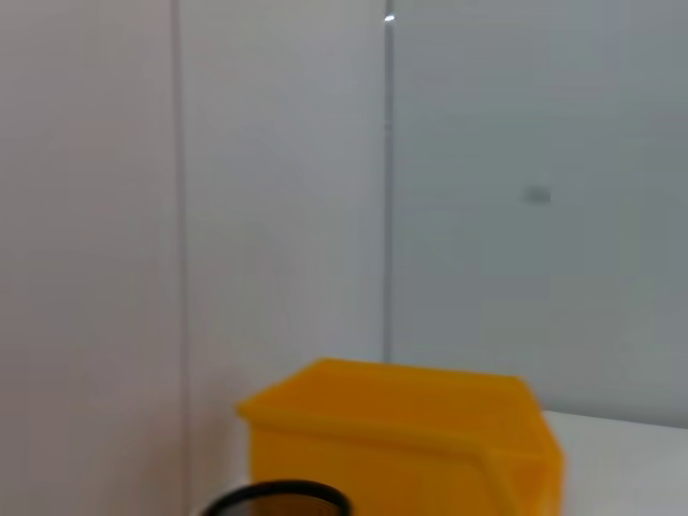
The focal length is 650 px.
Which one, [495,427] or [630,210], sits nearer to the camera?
[495,427]

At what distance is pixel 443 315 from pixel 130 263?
1.569 feet

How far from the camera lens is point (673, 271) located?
747 millimetres

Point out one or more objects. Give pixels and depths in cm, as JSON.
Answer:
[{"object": "yellow bin", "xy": [407, 440], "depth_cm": 42.3}]

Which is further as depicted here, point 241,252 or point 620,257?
point 620,257

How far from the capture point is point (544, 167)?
79.7 cm

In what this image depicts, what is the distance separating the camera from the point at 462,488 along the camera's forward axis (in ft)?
1.36

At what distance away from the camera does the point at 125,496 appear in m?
0.52

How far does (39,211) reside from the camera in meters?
0.43

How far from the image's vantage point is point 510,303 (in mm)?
832

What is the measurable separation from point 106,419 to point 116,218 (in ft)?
0.49

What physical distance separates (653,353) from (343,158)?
430mm

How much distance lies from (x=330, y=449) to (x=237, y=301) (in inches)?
8.66

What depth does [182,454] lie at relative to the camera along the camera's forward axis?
1.875 ft

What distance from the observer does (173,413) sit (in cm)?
55.8

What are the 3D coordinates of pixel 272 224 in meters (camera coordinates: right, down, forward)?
(-0.067, -0.038, 0.680)

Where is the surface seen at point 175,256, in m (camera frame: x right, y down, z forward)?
(-0.135, -0.004, 0.551)

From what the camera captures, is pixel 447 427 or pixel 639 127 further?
pixel 639 127
